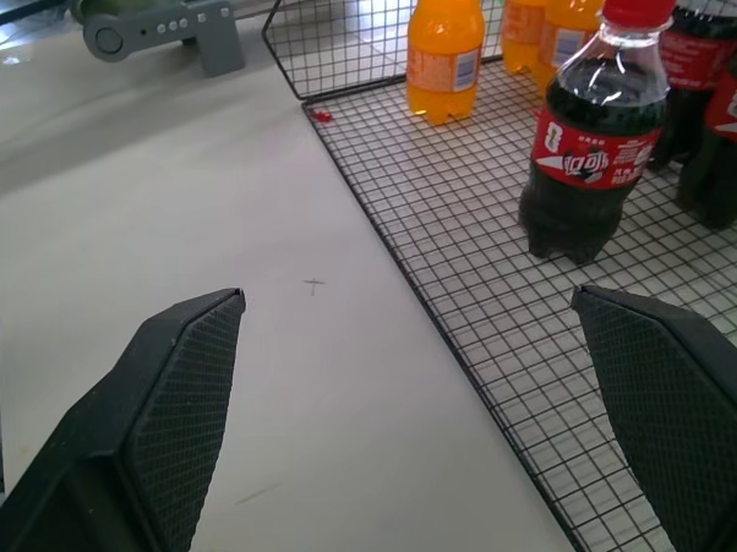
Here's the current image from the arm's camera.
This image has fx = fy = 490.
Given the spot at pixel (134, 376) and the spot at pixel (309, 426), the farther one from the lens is the spot at pixel (309, 426).
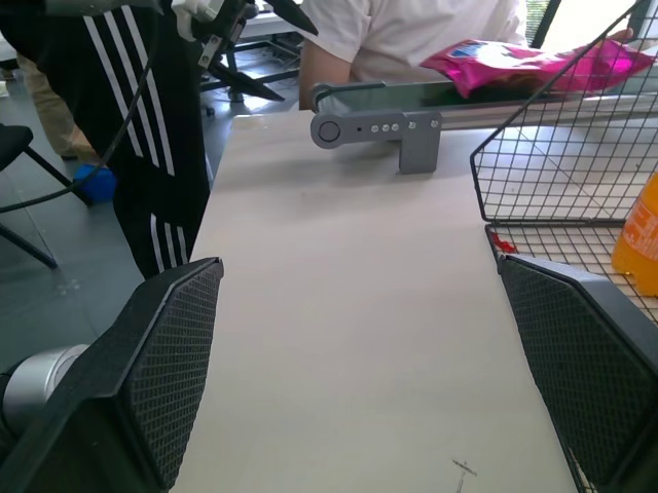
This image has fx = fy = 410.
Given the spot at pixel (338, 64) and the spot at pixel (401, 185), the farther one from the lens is the spot at pixel (338, 64).
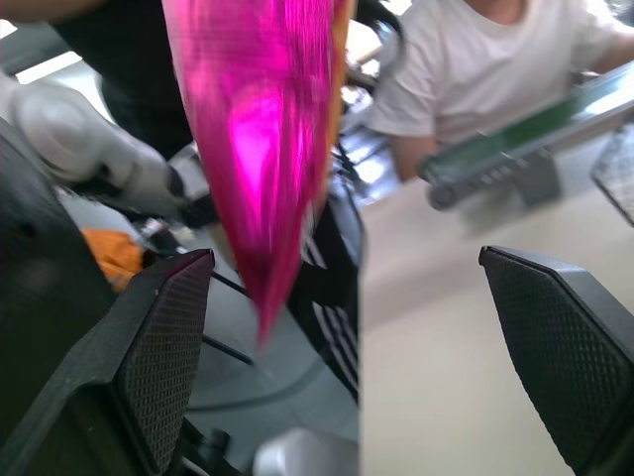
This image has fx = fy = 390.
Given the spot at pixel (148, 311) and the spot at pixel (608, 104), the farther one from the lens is the spot at pixel (608, 104).
